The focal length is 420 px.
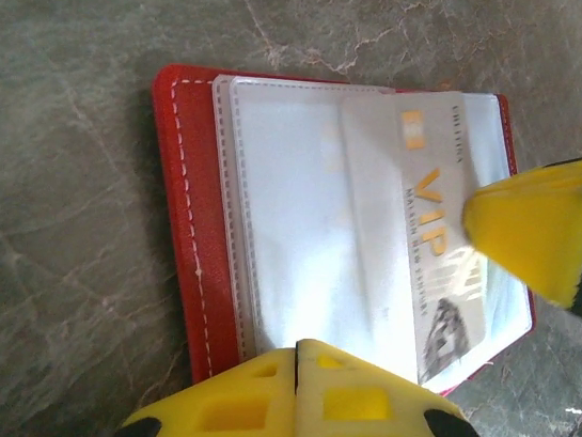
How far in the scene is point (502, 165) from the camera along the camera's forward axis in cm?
16.1

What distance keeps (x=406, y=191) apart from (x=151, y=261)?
0.237ft

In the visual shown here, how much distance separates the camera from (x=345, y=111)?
10.5 centimetres

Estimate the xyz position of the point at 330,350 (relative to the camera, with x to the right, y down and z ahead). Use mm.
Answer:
(8, 27, 85)

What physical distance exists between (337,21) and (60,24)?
0.254 ft

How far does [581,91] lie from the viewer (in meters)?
0.274

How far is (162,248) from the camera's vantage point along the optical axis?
86mm

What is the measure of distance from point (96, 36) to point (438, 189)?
100 millimetres

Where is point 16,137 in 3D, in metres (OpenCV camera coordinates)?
(-0.046, -0.014, 0.071)

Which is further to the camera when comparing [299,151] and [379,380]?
[299,151]

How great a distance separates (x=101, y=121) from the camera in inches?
3.13

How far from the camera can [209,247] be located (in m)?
0.083

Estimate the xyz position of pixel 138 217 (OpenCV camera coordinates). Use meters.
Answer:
(-0.030, 0.000, 0.083)

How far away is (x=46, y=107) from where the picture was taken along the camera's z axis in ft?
0.242

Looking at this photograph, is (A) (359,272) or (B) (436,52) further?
(B) (436,52)

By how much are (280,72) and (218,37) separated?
0.019m

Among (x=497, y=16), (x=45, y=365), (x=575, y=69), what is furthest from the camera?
(x=575, y=69)

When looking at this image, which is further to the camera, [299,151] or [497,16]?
[497,16]

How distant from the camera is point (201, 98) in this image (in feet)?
0.269

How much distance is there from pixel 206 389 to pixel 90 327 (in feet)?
0.080

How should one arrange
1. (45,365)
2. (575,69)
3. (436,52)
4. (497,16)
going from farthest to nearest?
(575,69)
(497,16)
(436,52)
(45,365)

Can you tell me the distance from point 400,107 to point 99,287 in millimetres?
90

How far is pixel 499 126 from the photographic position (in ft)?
0.532
